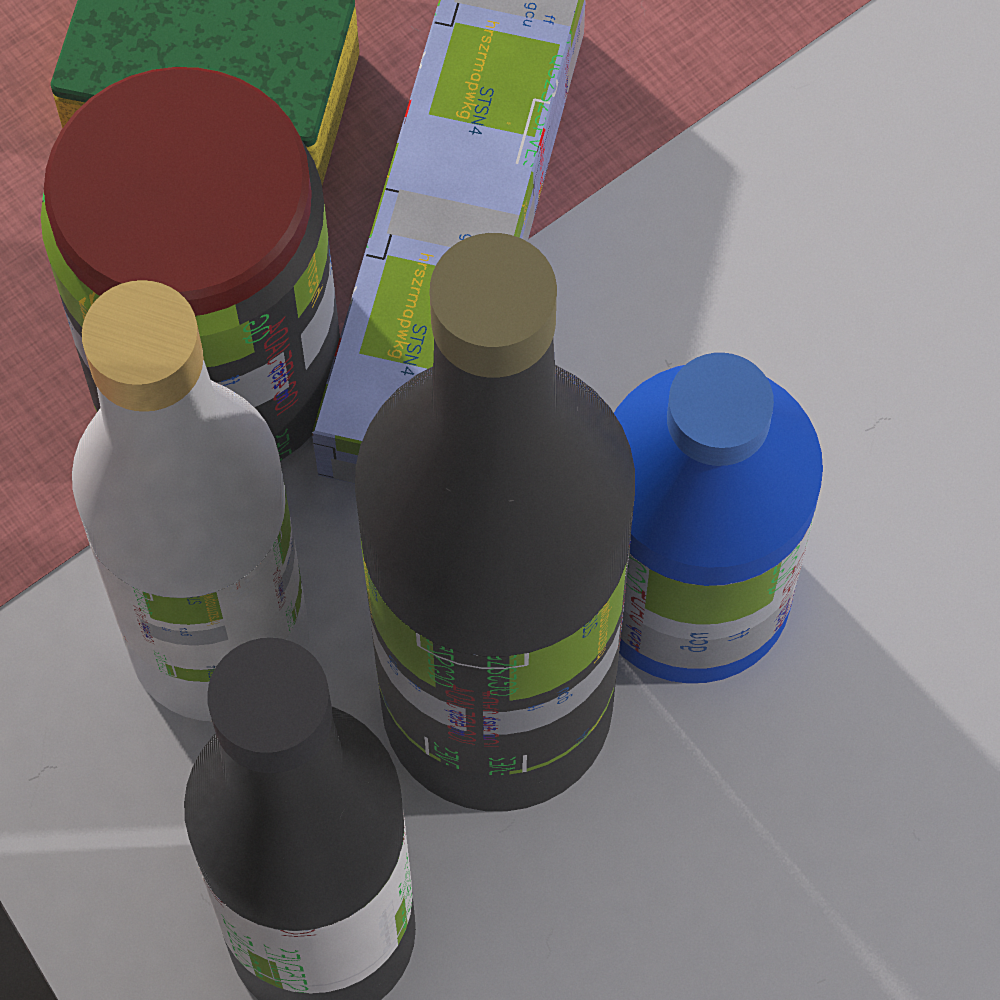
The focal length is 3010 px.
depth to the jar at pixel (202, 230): 35.4 inches
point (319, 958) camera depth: 34.2 inches
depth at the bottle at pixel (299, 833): 31.2 inches
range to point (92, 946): 37.5 inches
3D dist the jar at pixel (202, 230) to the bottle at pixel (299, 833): 8.0 inches
